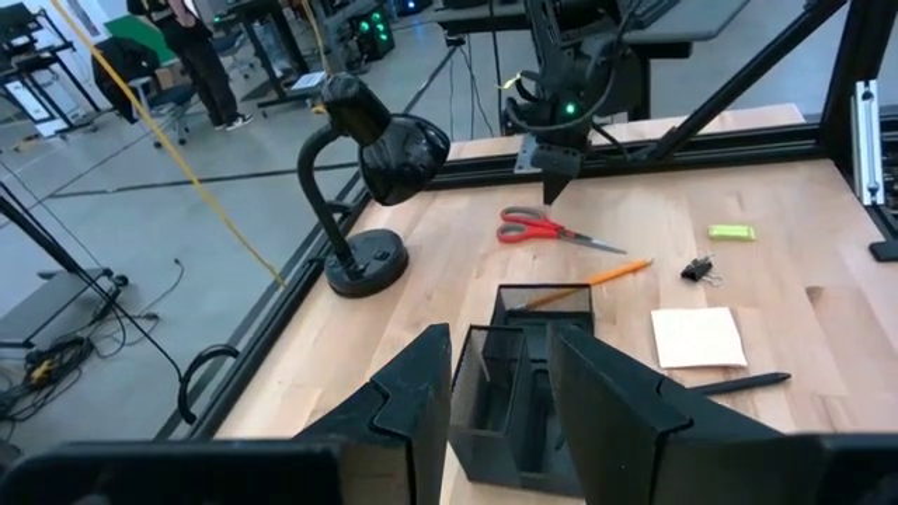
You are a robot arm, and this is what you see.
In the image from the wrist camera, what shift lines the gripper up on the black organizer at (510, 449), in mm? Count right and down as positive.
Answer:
35, 210
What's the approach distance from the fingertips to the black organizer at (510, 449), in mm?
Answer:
189
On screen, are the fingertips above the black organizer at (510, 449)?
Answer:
yes
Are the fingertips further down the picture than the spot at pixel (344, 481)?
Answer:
no
